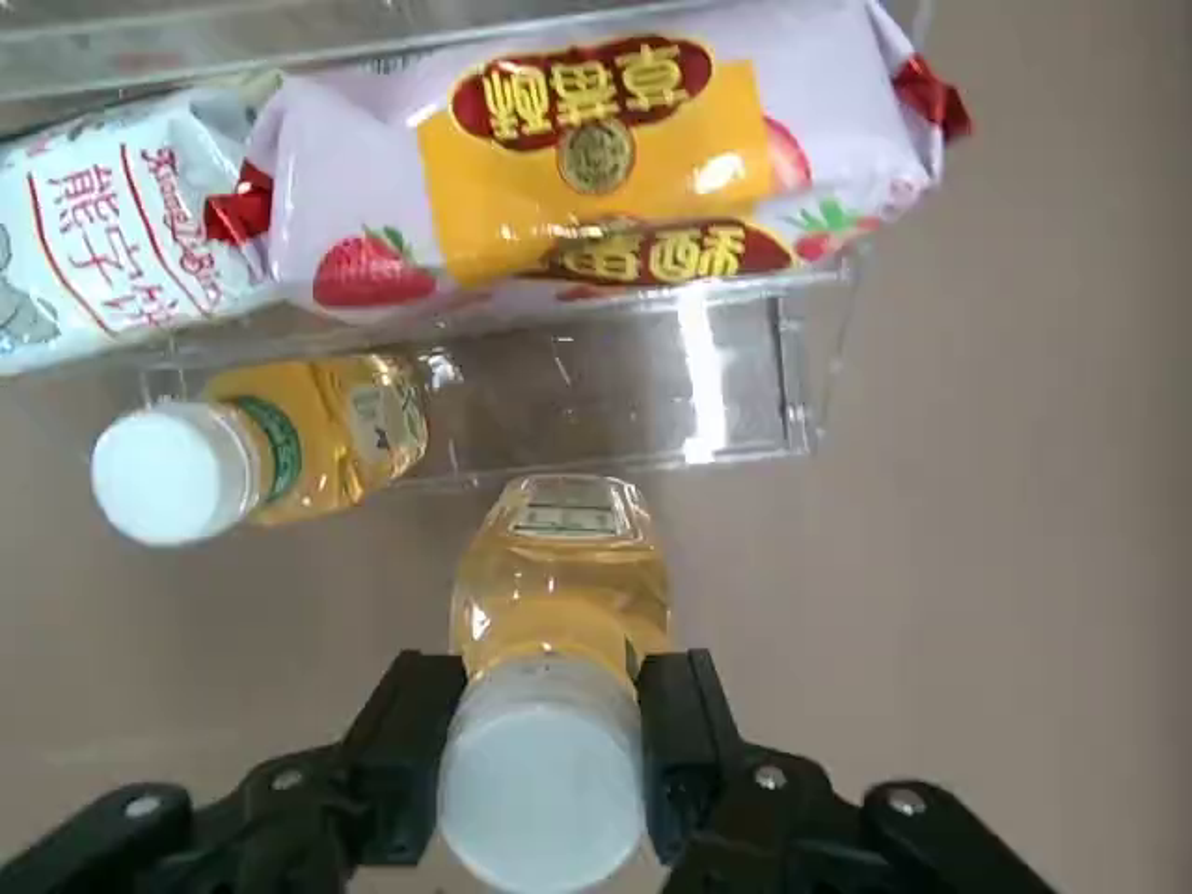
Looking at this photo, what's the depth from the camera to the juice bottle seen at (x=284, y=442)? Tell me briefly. 23.4 centimeters.
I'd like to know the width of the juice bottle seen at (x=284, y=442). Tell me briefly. 5.6 centimeters or so.
